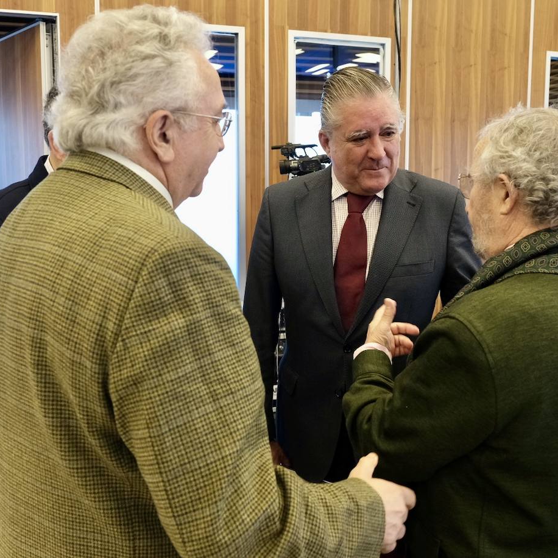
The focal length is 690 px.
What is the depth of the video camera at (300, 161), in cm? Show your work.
Endpoints: (279, 168), (329, 157)
Physical size ≈ 23.3 cm
Size in the image = √((329 - 279)² + (168 - 157)²) = 51 px
Distance from the camera = focal length · physical size / size in the image = 690 · 23.3 / 51 = 315.2 cm
